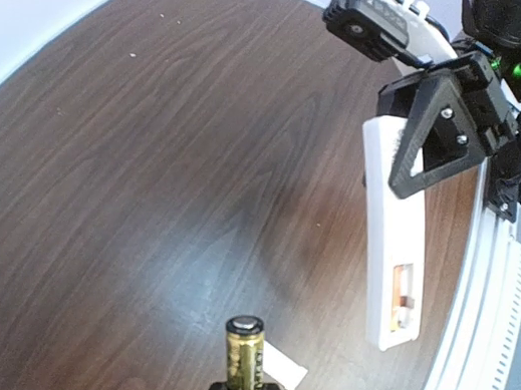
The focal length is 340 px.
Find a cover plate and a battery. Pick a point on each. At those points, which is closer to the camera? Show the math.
Cover plate: at (284, 371), depth ≈ 30.2 cm
Battery: at (244, 357), depth ≈ 8.4 cm
Compare the depths: 8.4 < 30.2
Closer to the camera: battery
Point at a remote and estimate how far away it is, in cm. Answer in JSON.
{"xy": [391, 223], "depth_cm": 18.7}
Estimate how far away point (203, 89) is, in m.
0.42
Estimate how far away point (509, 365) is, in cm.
31.9
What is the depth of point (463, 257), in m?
0.37
